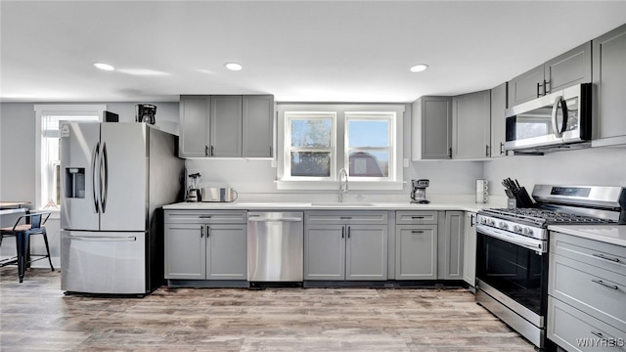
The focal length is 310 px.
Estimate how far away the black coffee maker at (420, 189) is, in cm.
386.3
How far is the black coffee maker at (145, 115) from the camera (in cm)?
357.4
